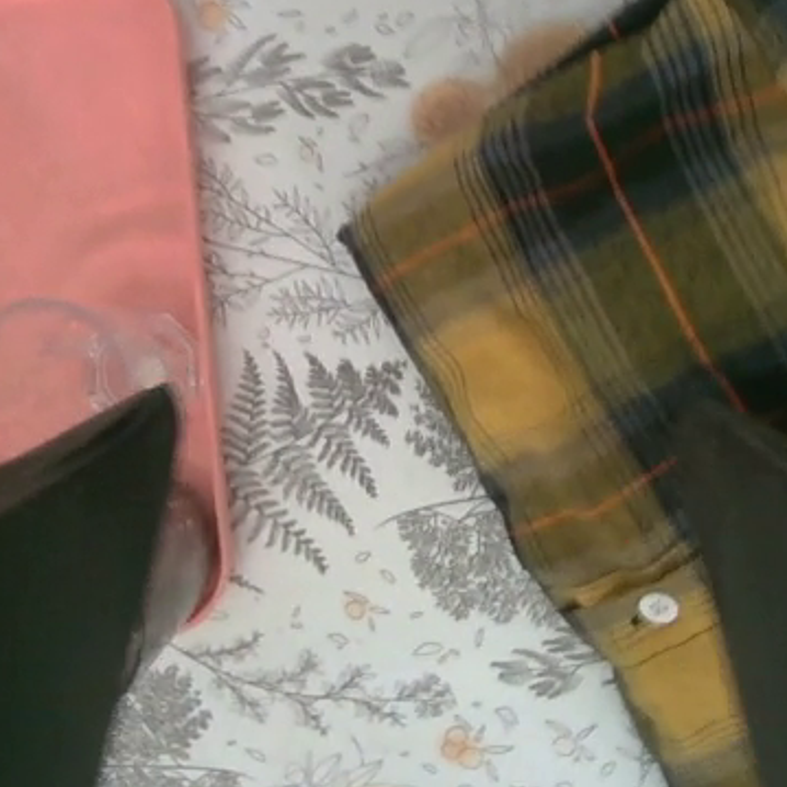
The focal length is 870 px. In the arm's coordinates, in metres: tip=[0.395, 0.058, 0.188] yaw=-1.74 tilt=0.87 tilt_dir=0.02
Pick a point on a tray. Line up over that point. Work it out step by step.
Tray: pixel (62, 110)
Going straight down, the gripper lands at: (519, 355)
Offset right in the image ≈ -0.189 m
Offset up in the image ≈ 0.092 m
Image right, in the arm's axes = (cos(yaw), sin(yaw)) = (cos(-1.74), sin(-1.74)) = (-0.168, -0.986)
Image up, in the arm's axes = (-sin(yaw), cos(yaw)) = (0.986, -0.168)
Move = offset right * image right + offset up * image up = -0.189 * (-0.168, -0.986) + 0.092 * (0.986, -0.168) = (0.122, 0.171) m
Target = tip + move = (0.395, 0.058) + (0.122, 0.171) = (0.517, 0.229) m
Distance to move = sqrt(0.122^2 + 0.171^2) = 0.210 m
Lined up to begin with (within 0.02 m)? 0.210 >= 0.02, so no
